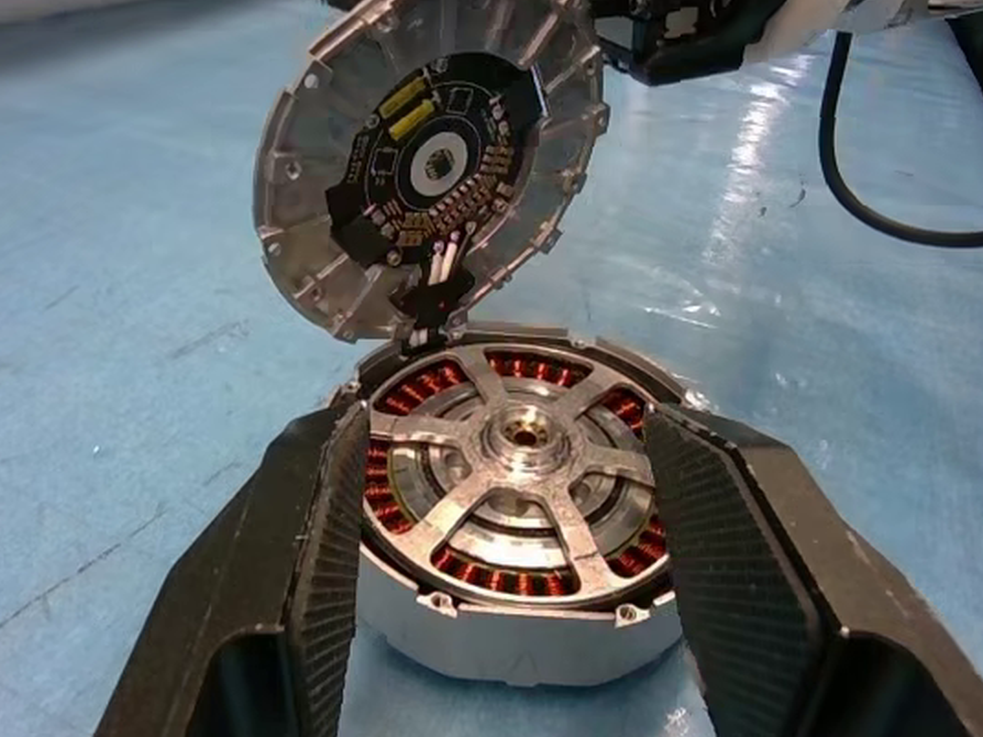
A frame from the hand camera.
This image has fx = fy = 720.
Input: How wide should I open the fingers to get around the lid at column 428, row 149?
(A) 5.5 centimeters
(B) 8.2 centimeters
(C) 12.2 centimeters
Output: B
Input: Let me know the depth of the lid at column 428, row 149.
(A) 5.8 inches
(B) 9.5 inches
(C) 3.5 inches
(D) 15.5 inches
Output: A
